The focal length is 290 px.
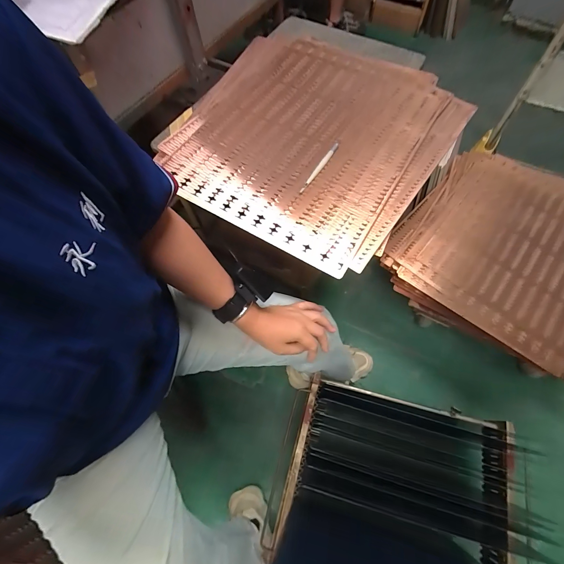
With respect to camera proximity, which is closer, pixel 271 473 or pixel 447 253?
pixel 447 253

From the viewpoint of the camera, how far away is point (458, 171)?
2.874 ft

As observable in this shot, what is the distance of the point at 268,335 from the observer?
0.462 metres

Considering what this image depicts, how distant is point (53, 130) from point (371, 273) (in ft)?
3.040

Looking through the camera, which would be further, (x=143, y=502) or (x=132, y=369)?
(x=143, y=502)

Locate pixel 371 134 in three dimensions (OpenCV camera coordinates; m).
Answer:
(0.179, -0.294, 0.577)

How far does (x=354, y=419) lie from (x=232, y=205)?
52.4 cm

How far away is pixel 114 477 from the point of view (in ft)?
1.445

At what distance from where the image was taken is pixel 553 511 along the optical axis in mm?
741

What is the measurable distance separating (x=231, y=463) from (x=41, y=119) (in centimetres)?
89.2

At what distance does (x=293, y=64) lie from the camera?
67.0 centimetres

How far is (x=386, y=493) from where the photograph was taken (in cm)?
57.9

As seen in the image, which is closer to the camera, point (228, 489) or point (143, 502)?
point (143, 502)

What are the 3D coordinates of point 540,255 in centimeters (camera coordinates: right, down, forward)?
(65.2, -6.6, 71.4)

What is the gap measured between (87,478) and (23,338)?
1.205 ft

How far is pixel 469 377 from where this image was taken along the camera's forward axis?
0.914 metres

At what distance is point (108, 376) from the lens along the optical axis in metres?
0.253

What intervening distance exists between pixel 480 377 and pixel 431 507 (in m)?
0.521

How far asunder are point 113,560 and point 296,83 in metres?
0.865

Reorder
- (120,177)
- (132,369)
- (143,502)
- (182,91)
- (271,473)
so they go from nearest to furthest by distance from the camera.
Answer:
(120,177)
(132,369)
(143,502)
(271,473)
(182,91)

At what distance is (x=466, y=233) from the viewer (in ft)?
2.443

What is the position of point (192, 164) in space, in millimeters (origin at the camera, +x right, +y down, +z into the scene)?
(-170, -224, 564)

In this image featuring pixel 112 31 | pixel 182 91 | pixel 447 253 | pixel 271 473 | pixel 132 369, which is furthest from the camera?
pixel 182 91
